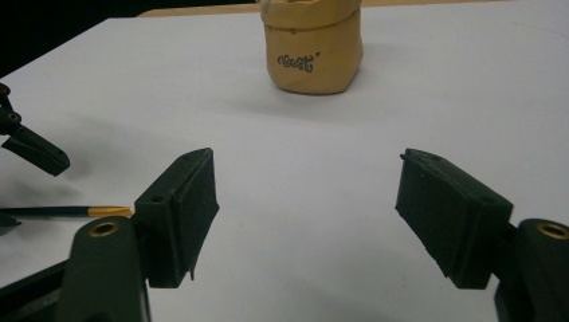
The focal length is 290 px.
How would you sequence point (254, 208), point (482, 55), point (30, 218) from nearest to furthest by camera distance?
point (254, 208) < point (30, 218) < point (482, 55)

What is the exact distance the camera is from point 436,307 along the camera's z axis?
0.123 metres

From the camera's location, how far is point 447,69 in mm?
240

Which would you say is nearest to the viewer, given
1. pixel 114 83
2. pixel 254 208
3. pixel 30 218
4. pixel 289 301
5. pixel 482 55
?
pixel 289 301

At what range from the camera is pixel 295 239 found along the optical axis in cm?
16.0

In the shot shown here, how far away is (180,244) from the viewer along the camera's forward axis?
0.240 feet

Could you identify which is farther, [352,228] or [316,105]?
[316,105]

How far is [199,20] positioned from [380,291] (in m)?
0.477

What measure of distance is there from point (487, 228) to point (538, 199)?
0.111m

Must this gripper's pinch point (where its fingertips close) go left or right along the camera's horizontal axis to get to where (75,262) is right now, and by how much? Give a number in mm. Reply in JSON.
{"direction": "left", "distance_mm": 50}

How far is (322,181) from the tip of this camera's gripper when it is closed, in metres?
0.074

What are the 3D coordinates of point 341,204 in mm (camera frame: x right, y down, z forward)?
(34, 25, 170)

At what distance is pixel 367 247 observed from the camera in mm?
148

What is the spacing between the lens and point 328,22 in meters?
0.203

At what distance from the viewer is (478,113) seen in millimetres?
197

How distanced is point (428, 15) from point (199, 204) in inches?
13.41

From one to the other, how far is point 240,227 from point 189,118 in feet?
0.456

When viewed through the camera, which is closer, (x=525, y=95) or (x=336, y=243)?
(x=336, y=243)

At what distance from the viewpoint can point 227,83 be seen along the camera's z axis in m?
0.302

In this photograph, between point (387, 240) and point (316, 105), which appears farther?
point (316, 105)

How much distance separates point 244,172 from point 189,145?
6.5cm

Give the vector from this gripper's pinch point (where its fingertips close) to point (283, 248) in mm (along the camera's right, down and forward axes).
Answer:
(-9, 41, 45)

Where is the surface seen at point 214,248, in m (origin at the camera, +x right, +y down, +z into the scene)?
(-0.040, 0.051, 0.167)

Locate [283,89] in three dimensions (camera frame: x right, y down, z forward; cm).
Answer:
(0.0, -6.4, 26.0)

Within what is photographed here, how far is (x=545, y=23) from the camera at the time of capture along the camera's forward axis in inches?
10.18

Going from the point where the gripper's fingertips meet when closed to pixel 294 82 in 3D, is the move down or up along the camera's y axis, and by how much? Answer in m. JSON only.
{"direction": "up", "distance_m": 0.072}

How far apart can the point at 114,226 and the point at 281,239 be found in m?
0.105
